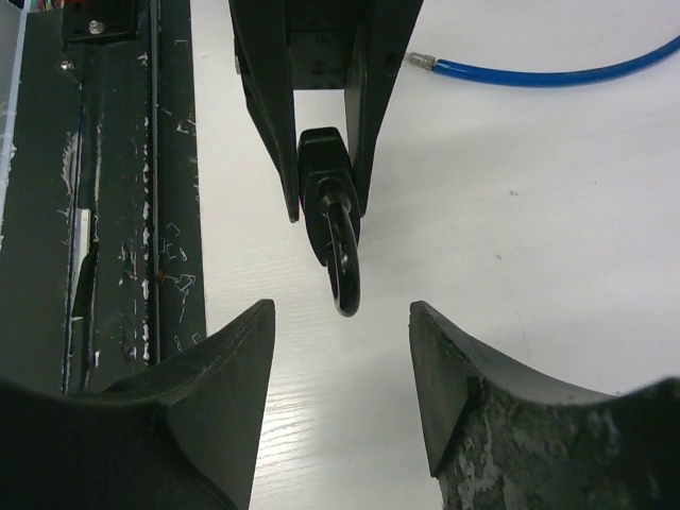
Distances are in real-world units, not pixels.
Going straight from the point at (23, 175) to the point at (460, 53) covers 16.5 inches.
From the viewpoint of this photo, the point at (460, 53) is 16.0 inches away.
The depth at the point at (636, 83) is 15.5 inches.
